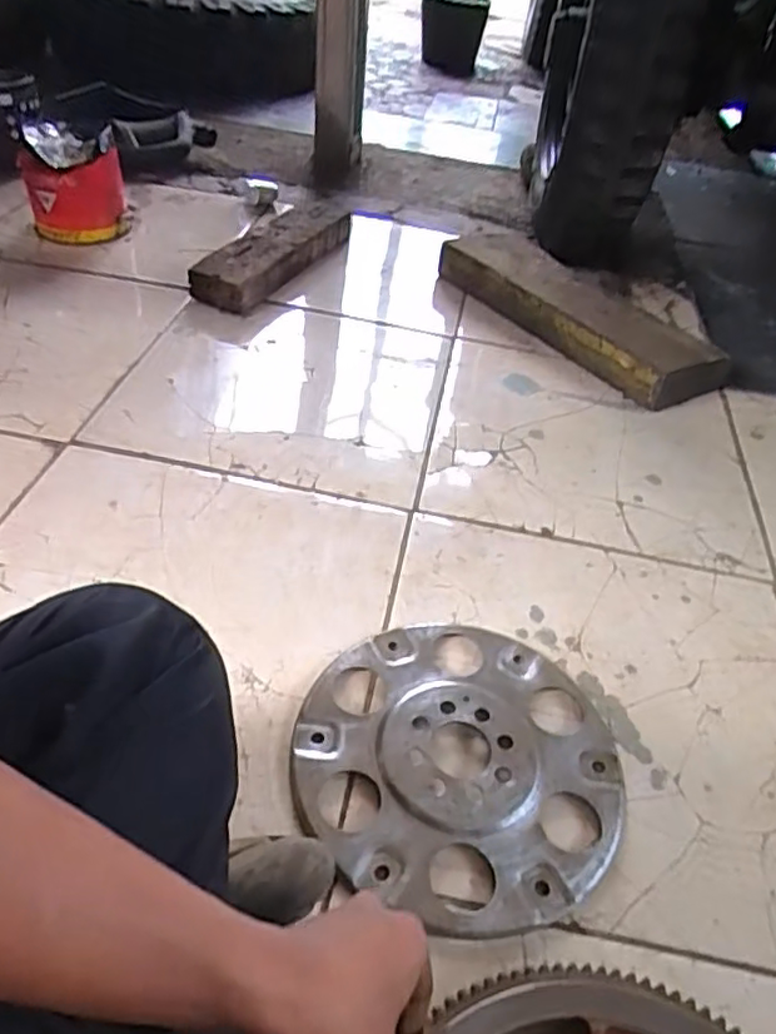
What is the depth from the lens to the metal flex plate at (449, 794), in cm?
60.7
